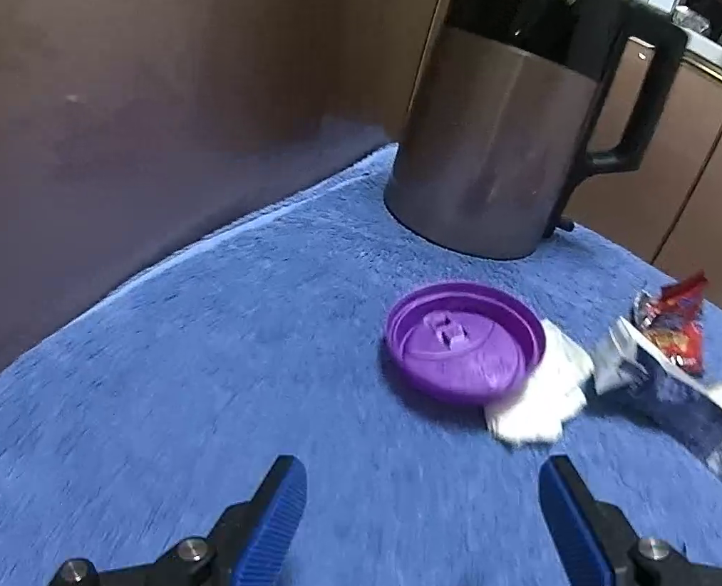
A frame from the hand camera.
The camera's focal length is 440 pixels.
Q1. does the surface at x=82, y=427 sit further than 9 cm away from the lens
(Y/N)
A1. Y

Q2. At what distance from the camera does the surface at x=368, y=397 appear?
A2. 21.1 cm

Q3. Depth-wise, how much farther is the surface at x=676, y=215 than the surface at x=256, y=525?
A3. 73.9 cm

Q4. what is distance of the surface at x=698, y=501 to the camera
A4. 17.3 cm

